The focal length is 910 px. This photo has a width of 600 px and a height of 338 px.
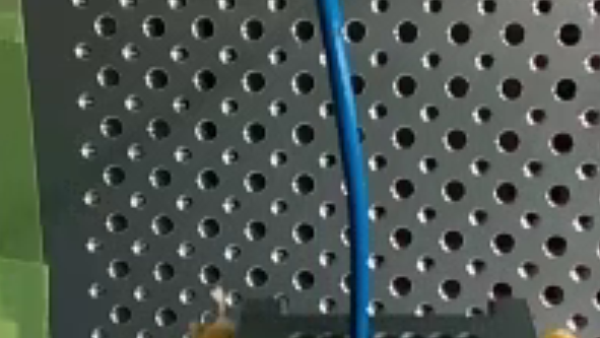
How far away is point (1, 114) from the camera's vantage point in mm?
393

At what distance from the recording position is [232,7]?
363mm

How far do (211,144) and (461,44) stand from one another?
10.7 cm

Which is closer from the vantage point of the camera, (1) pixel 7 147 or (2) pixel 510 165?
(2) pixel 510 165

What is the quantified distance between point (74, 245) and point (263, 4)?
13.0 centimetres

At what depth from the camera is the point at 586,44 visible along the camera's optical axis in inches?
13.11

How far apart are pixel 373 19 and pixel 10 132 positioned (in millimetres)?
159

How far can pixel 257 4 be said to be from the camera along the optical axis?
36.0cm

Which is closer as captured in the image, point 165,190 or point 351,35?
point 351,35

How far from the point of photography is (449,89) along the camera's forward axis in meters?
0.35

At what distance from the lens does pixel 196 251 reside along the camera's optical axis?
38.3 cm

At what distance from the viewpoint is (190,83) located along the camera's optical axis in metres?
0.37

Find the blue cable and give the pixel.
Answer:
[345, 111]

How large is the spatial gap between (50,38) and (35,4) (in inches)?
0.55

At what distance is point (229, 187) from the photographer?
0.37 meters

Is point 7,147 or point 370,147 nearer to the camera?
point 370,147

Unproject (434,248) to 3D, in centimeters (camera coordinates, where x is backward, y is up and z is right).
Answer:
(-35.9, -3.1, 5.3)

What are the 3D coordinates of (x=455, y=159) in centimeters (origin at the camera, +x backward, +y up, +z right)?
(-35.1, 0.4, 6.0)
